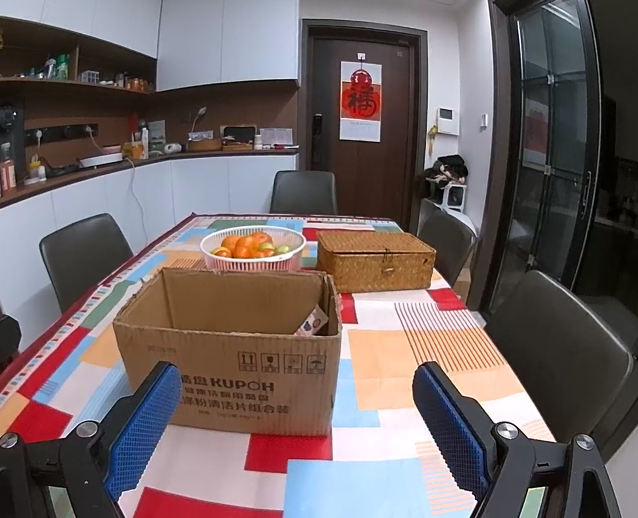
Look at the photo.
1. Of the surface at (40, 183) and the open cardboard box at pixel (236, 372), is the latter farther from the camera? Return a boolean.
false
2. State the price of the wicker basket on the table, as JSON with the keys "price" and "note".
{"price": null, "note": "The photo doesn't show what the basket cost."}
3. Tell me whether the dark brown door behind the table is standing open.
No, the dark brown door is closed.
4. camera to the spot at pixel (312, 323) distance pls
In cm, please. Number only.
39.7
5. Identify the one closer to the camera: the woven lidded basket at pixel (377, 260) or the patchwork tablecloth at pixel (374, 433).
patchwork tablecloth
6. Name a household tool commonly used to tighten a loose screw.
A screwdriver
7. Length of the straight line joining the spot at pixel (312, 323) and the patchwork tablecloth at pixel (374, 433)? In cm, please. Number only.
16.1
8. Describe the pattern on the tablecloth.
Multicoloured patchwork of rectangles, some striped
